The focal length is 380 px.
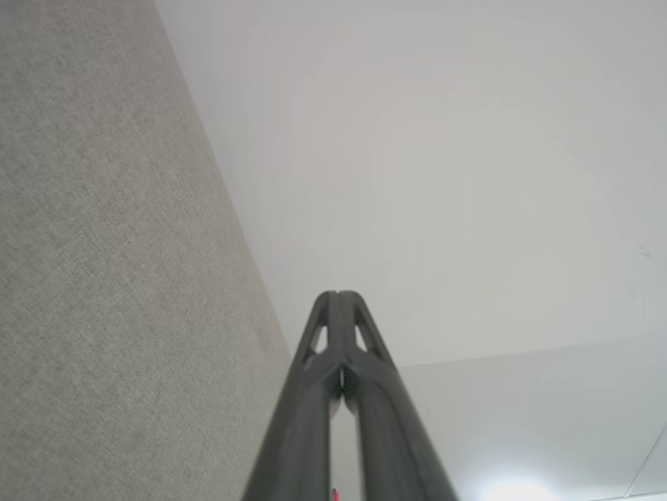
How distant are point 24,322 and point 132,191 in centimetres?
9.5

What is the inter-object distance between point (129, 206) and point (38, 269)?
2.61 inches

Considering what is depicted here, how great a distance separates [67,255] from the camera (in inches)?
6.73

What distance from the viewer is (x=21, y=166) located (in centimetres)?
15.4

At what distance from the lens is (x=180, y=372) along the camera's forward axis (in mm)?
238

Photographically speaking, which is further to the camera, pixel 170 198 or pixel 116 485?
pixel 170 198

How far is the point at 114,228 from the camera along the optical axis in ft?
0.659

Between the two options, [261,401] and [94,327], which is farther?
[261,401]

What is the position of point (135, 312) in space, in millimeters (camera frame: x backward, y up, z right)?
(-207, -34, -109)

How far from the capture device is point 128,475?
0.190 m

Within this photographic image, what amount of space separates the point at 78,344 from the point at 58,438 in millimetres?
39

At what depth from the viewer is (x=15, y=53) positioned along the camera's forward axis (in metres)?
0.156

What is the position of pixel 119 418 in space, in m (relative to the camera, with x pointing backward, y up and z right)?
(-0.189, -0.084, -0.108)

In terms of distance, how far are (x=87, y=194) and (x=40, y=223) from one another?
0.032m

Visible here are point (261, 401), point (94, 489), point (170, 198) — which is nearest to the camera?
point (94, 489)

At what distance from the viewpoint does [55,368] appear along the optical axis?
0.521ft

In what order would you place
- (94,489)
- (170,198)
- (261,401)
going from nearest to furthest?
1. (94,489)
2. (170,198)
3. (261,401)

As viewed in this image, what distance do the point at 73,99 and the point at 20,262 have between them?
0.088 meters

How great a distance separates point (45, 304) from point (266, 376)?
249 mm

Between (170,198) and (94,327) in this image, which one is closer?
(94,327)

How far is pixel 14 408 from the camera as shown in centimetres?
14.2

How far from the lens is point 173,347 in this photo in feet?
0.769

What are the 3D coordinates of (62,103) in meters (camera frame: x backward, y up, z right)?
(-0.178, 0.071, -0.131)
